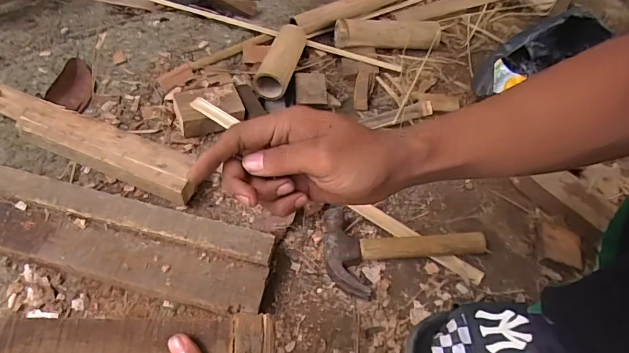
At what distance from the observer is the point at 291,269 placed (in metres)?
0.57

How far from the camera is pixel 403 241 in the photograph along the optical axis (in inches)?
23.37

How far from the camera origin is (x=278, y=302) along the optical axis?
0.55m

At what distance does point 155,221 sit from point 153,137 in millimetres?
178

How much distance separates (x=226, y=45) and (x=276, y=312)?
48.0 cm

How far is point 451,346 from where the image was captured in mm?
503

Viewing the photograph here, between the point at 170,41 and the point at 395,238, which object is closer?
the point at 395,238

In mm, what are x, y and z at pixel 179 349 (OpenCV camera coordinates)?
(-76, 97, 235)

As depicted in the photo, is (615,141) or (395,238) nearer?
(615,141)

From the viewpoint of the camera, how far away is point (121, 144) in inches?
22.69

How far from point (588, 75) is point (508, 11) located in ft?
2.23

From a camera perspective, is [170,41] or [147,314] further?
[170,41]

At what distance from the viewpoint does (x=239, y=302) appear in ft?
1.64

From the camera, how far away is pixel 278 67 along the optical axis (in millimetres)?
676

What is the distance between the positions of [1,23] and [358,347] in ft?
2.62

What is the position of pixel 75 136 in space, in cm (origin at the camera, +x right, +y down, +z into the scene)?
(-33.2, -5.6, 57.3)

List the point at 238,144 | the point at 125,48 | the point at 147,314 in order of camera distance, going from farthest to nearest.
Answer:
1. the point at 125,48
2. the point at 147,314
3. the point at 238,144

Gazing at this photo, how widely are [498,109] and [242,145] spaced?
0.20m

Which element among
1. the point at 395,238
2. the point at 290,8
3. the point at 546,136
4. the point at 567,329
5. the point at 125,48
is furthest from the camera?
the point at 290,8

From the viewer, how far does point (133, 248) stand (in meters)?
0.51

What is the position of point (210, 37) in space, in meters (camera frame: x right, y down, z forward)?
(-0.189, -0.251, 0.759)

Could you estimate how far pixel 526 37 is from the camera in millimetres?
749

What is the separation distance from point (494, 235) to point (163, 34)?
643mm
